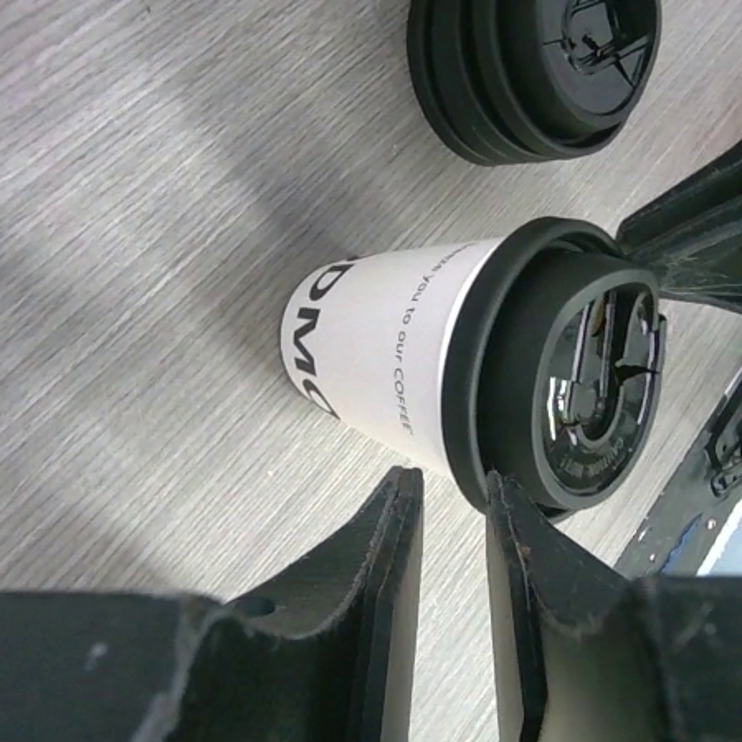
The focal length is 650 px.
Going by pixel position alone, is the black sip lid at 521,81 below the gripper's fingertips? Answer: no
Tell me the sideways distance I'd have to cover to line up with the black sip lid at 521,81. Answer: right 2.5cm
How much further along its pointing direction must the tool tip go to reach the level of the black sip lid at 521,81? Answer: ~15.4cm
